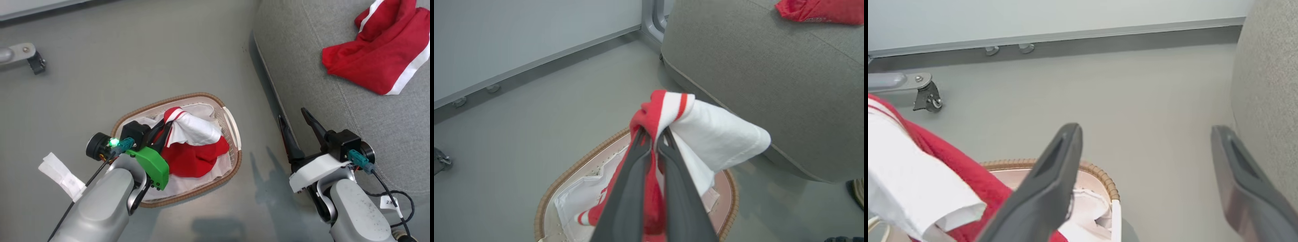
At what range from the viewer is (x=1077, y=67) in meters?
0.75

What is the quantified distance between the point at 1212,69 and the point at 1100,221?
41.0cm

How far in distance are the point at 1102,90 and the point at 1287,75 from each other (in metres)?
0.46

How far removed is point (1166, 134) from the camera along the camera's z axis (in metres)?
0.57

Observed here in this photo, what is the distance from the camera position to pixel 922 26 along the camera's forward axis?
0.76 meters

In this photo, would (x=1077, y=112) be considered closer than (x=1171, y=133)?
No

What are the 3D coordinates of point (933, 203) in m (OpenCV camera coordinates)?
(-0.079, 0.044, 0.190)

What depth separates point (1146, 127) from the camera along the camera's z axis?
0.59 m

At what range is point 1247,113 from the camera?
1.138 feet

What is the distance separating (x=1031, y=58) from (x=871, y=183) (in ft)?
2.08

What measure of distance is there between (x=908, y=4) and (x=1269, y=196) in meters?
0.81

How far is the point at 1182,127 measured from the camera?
22.58 inches

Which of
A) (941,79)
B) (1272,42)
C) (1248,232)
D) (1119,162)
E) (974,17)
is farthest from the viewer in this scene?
(941,79)

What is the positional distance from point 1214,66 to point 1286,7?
0.39 metres

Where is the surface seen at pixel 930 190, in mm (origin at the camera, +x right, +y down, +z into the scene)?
(-82, 38, 193)

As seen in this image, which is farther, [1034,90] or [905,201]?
[1034,90]

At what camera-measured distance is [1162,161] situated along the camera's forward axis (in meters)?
0.54

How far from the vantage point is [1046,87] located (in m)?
0.73

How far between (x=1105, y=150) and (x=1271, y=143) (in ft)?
1.11

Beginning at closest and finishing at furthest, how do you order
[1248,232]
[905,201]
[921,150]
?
[1248,232] < [905,201] < [921,150]

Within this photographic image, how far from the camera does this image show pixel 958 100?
0.77 metres

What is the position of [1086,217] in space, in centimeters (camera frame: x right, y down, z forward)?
(0.6, 12.6, 43.8)

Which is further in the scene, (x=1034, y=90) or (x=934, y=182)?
(x=1034, y=90)
